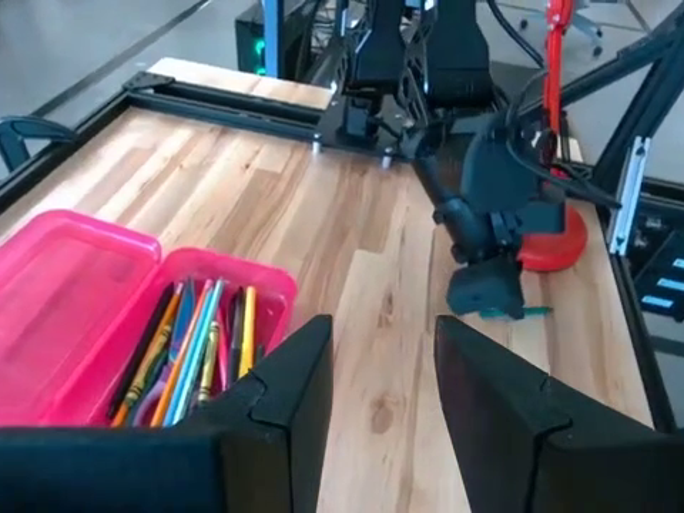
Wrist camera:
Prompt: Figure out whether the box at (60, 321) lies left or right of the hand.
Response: Left.

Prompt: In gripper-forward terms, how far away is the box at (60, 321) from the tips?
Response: 29.9 centimetres.

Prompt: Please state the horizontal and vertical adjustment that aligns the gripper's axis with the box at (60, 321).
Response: Left 28.9 centimetres, down 15.1 centimetres.

